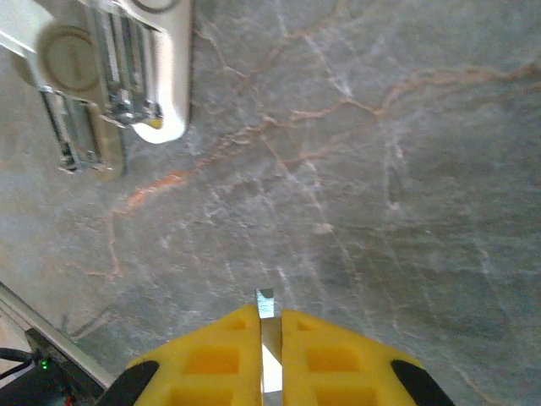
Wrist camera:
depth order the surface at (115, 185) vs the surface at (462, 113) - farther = surface at (115, 185)
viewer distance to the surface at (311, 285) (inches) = 4
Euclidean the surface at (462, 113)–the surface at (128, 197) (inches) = 6
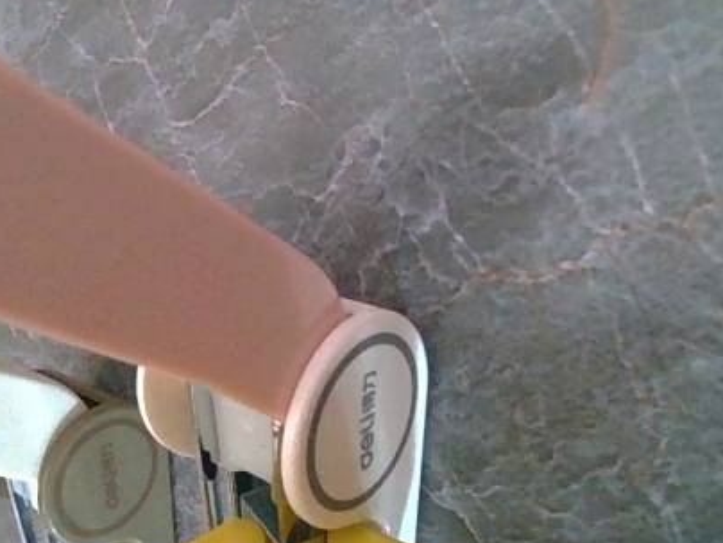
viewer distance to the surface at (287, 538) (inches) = 3
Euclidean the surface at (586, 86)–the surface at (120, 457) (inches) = 4
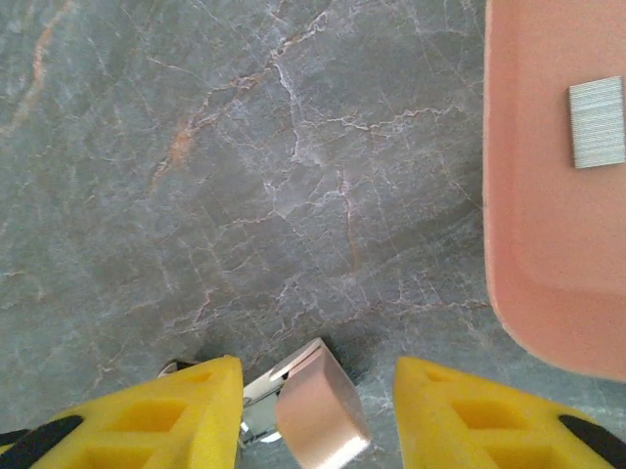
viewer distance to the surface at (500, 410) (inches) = 3
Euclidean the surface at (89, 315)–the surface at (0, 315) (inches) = 4
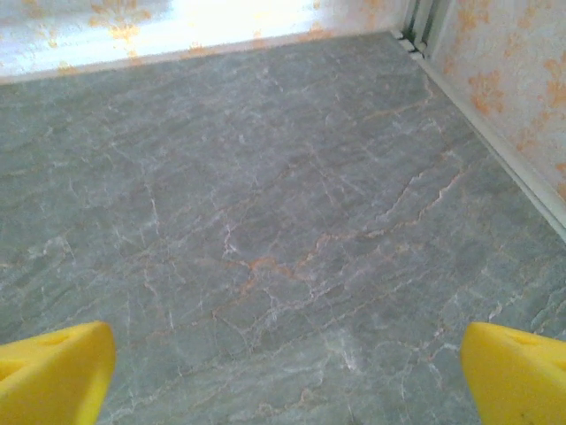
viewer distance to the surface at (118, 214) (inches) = 10
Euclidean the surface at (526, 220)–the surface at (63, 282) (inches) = 13
